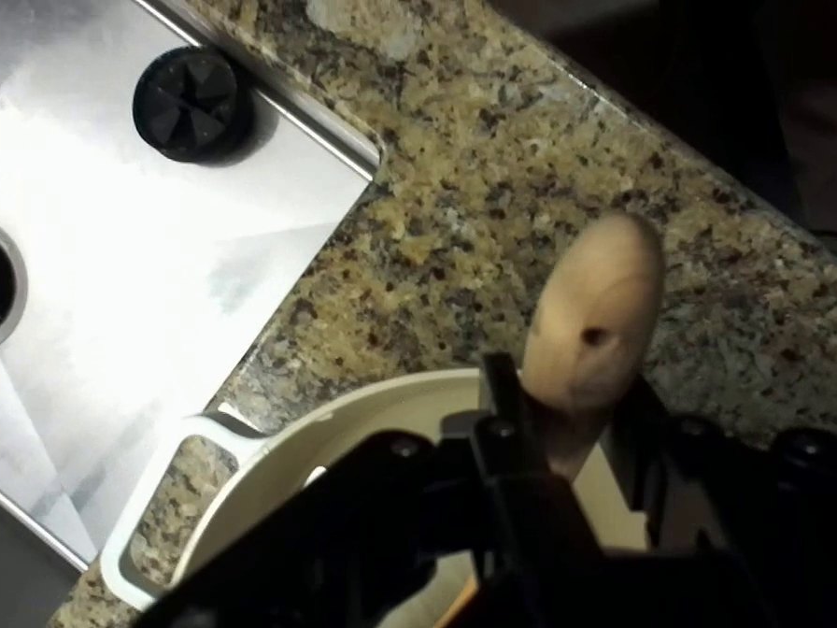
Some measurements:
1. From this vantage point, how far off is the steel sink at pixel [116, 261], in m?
0.535
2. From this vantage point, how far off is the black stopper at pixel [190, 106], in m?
0.494
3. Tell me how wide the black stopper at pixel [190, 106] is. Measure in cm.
8.7
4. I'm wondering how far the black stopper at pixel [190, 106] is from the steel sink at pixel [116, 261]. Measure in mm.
136
